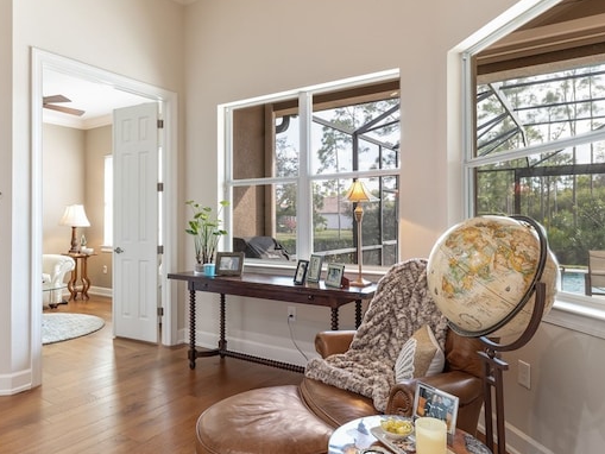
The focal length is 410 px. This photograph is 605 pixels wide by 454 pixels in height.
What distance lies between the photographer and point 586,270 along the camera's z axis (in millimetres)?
1961

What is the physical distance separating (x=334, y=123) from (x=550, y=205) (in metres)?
1.79

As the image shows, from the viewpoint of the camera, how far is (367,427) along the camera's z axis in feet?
4.50

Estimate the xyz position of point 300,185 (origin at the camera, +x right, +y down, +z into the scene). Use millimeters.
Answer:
(-24, -354, 3559)

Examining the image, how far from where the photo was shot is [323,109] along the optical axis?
137 inches

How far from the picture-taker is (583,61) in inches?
78.2

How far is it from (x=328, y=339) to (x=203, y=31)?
324cm

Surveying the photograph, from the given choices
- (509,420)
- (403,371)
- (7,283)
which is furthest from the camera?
(7,283)

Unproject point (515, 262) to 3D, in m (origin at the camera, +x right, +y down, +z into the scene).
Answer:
(0.64, 0.11, 1.28)

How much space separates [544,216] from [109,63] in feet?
11.4

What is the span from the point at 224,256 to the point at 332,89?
1658 mm

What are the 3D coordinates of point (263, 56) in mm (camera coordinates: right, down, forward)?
(-351, -1510, 3634)

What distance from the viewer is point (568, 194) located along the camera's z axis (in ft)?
6.73

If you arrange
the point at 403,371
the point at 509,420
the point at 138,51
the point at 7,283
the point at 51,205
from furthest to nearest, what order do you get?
the point at 51,205
the point at 138,51
the point at 7,283
the point at 509,420
the point at 403,371

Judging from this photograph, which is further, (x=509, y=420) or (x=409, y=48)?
(x=409, y=48)

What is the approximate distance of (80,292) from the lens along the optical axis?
638 cm

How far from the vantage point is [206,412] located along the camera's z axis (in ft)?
5.70

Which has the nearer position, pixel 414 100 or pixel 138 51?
pixel 414 100

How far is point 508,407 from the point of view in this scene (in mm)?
2305

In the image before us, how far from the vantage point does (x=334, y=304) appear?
273 centimetres

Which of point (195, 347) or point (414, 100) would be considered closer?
point (414, 100)

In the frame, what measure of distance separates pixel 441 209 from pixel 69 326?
420 centimetres

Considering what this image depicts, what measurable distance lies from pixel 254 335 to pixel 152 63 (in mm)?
2714
